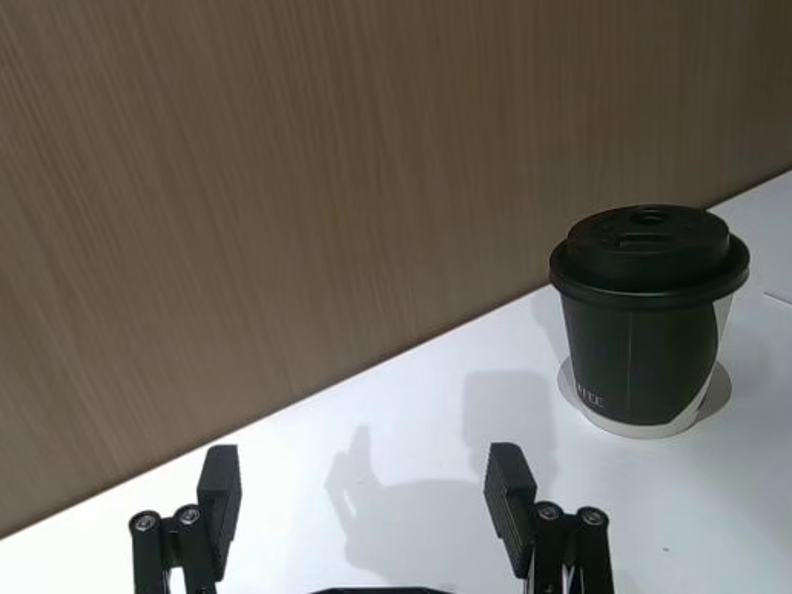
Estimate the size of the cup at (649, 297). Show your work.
Actual size: about 12.2 cm
Endpoints: (649, 204), (649, 436)
Size in the image = 436 - 204 = 232 px
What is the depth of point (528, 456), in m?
0.328
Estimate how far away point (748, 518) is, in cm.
26.8
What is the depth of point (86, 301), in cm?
33.7
